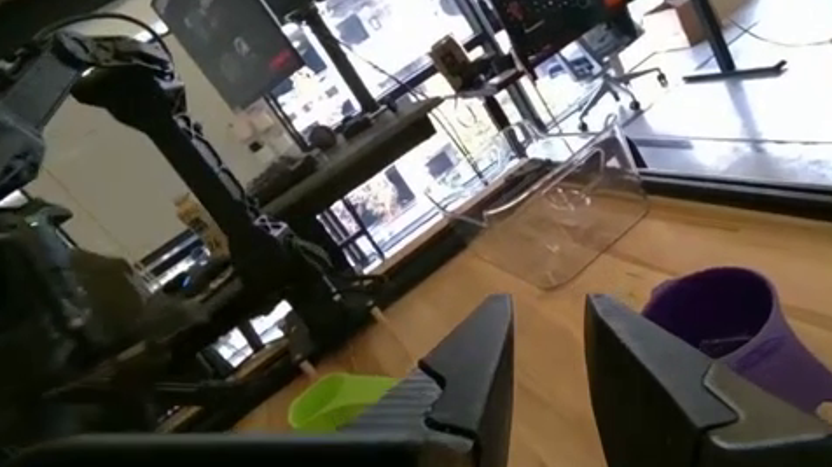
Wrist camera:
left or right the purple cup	right
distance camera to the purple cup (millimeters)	362
